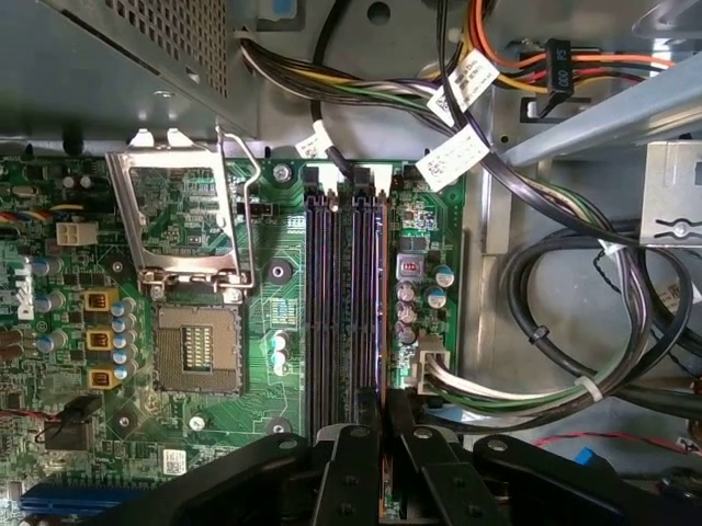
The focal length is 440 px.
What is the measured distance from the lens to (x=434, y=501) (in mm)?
81

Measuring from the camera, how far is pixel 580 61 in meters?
0.163

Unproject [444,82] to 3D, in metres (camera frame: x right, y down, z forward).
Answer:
(0.032, -0.064, 0.149)

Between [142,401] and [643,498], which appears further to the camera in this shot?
[142,401]

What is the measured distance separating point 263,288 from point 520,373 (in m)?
0.129

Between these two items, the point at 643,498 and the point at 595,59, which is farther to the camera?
the point at 595,59

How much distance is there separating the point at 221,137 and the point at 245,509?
0.407ft

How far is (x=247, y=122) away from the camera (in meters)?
0.180

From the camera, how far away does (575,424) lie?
205 millimetres

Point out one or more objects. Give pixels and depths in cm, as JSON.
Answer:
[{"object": "ram", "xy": [380, 311], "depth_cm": 18.1}, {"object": "white connector", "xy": [430, 368], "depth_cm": 17.2}]

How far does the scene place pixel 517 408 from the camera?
145mm

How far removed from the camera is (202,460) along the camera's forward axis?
20.8cm

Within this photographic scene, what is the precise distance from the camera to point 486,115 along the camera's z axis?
7.36 inches

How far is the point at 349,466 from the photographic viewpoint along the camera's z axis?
9.6cm

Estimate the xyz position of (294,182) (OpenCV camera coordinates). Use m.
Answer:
(-0.025, -0.037, 0.189)

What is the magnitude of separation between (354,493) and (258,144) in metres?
0.158

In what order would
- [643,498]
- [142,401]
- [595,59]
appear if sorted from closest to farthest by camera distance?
1. [643,498]
2. [595,59]
3. [142,401]

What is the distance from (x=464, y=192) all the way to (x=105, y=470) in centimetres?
21.7
